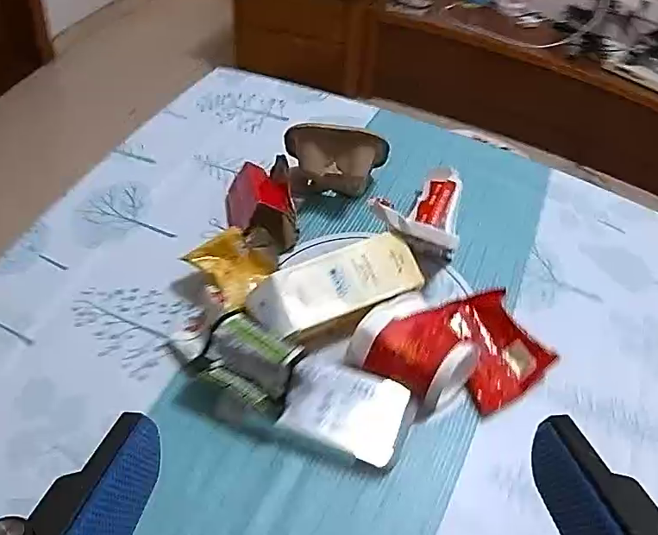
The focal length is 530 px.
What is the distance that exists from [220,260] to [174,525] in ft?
0.691

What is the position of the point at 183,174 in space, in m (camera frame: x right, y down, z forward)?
(-0.153, -0.097, 0.537)

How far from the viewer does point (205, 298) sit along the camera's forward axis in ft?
1.442

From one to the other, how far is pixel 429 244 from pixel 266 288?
0.134m

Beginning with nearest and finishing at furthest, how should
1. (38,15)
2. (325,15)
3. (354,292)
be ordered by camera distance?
(354,292) → (325,15) → (38,15)

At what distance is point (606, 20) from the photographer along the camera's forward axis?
1.551 meters

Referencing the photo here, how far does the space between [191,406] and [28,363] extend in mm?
150

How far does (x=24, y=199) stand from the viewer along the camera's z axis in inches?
57.10

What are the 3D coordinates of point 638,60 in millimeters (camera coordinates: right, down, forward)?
(1024, -699, 1457)

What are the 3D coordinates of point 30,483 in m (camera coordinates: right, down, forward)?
(-0.220, 0.156, 0.322)

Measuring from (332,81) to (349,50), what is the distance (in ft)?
0.454

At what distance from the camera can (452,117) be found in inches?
69.02

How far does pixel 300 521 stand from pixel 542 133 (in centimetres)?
163.7

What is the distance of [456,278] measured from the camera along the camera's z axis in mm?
468

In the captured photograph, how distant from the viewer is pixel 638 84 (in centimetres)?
142.4

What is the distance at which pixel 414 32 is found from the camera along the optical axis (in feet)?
5.211

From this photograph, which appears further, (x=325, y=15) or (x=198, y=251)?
(x=325, y=15)

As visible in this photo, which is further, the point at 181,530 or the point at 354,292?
the point at 354,292

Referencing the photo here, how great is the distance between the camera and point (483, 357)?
405mm

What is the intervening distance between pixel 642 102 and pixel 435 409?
1.503 m

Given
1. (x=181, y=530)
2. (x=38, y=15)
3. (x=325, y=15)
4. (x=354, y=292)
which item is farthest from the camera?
(x=38, y=15)

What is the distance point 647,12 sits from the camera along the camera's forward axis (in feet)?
4.954
